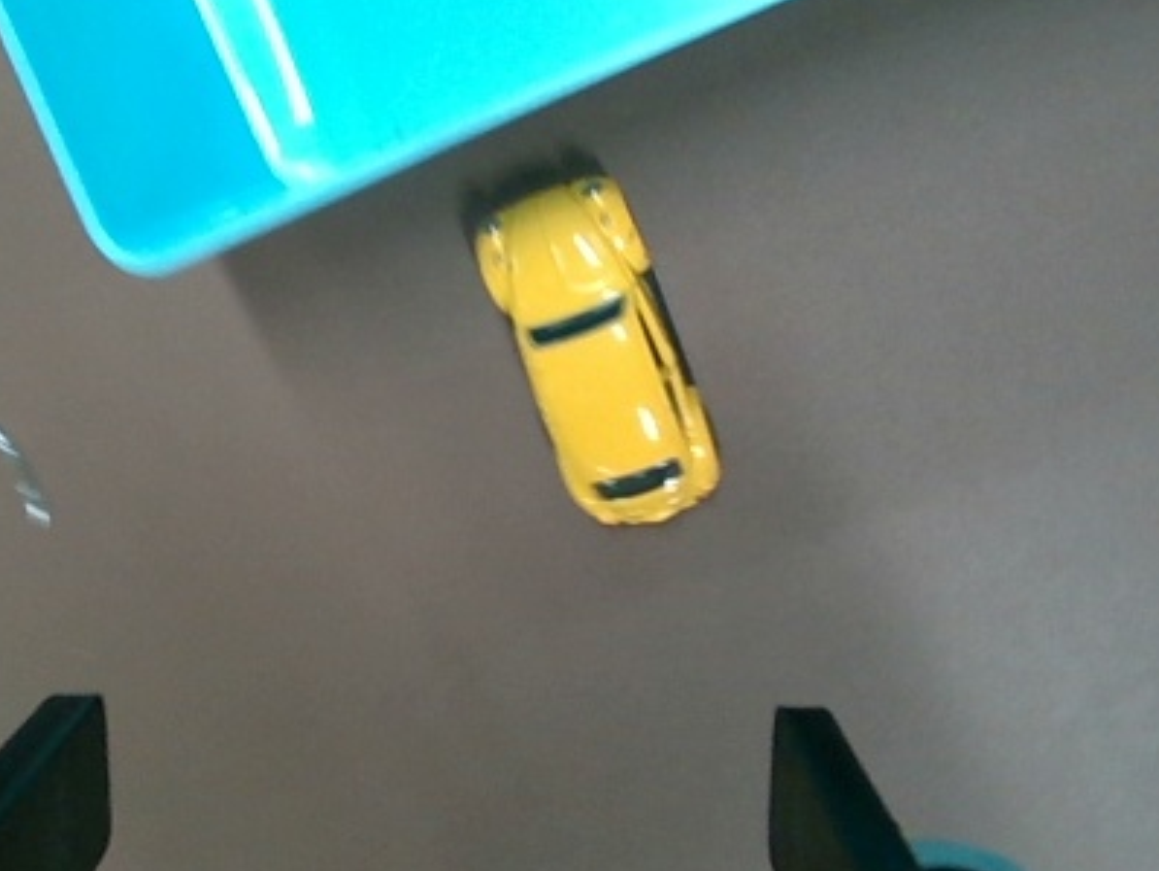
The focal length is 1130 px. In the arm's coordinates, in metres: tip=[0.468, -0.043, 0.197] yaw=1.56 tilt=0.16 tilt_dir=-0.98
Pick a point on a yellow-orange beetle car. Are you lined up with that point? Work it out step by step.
Yellow-orange beetle car: pixel (557, 249)
Going straight down, the gripper lands at: (555, 449)
Offset right in the picture ≈ 0.000 m
Offset up in the picture ≈ 0.059 m
Picture right, in the arm's axes = (cos(yaw), sin(yaw)) = (cos(1.56), sin(1.56)) = (0.011, 1.000)
Picture up, in the arm's axes = (-sin(yaw), cos(yaw)) = (-1.000, 0.011)
Move = offset right · picture right + offset up · picture up = 0.000 · (0.011, 1.000) + 0.059 · (-1.000, 0.011) = (-0.059, 0.001) m
Target = tip + move = (0.468, -0.043) + (-0.059, 0.001) = (0.409, -0.042) m
Distance to move = √((-0.059)² + 0.001²) = 0.059 m
Lined up (within 0.02 m)? 0.059 ≥ 0.02, so no
